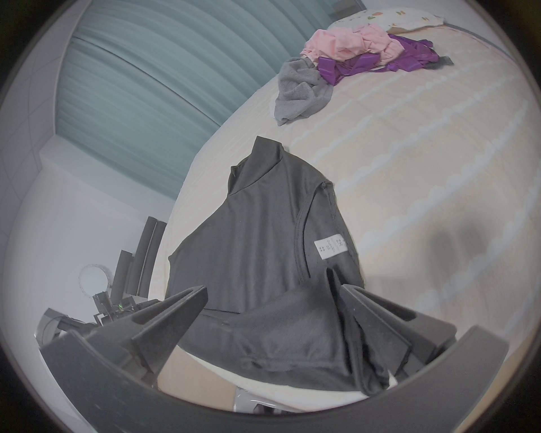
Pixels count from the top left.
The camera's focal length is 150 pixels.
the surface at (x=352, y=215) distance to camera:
15.4 cm
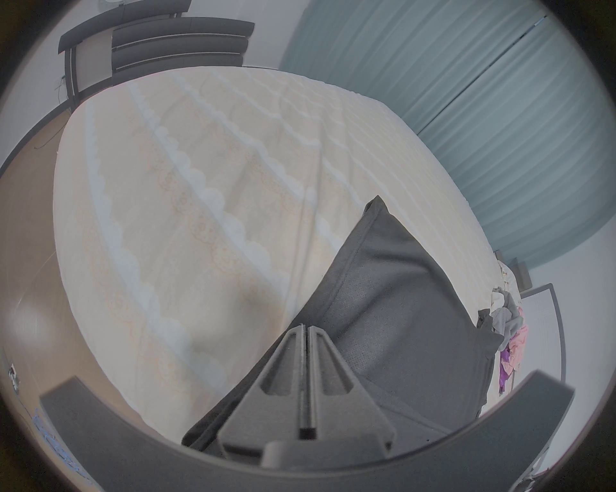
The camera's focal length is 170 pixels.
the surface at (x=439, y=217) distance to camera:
33.9 cm
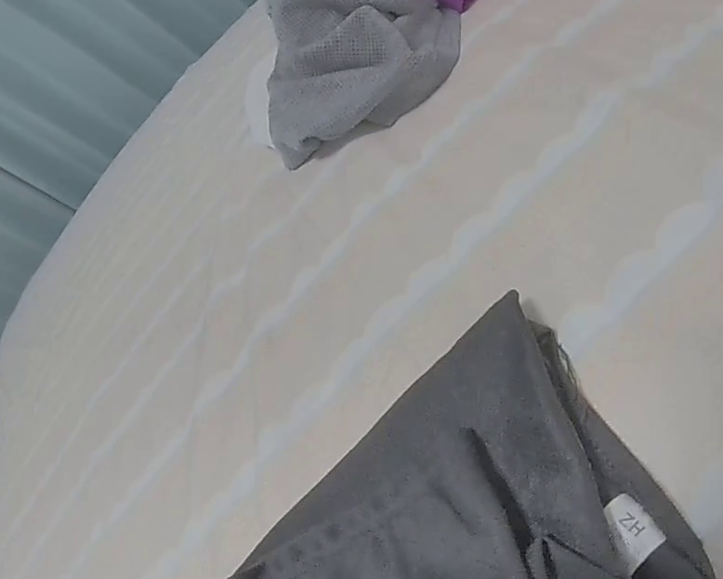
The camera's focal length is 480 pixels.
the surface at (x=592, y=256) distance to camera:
18.6 cm
